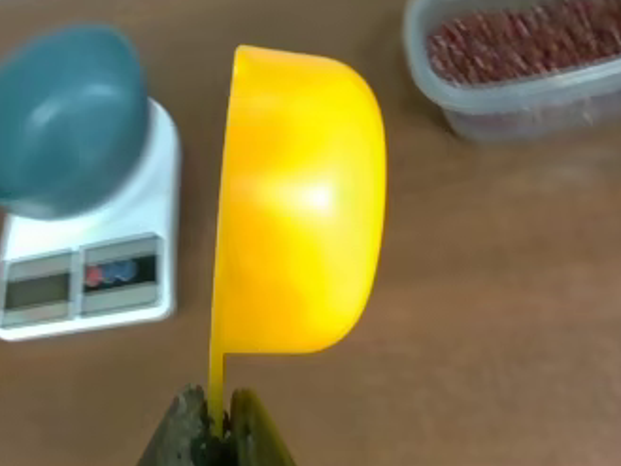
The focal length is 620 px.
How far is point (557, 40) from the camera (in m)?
0.402
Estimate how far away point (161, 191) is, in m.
0.486
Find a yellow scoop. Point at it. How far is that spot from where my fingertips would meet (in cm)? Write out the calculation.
Where the fingertips would meet: pixel (223, 417), depth ~ 9.5 cm
Yellow scoop: pixel (302, 157), depth ~ 9.7 cm
Forward = object depth - fingertip depth = 9.7 - 9.5 = 0.2 cm
Right of the fingertips ~ 1.3 cm
Down from the fingertips ~ -4.0 cm
Total distance = sqrt(forward**2 + right**2 + down**2) = sqrt(0.2**2 + 1.3**2 + (-4.0)**2) = 4.2 cm
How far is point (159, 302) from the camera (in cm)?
44.3
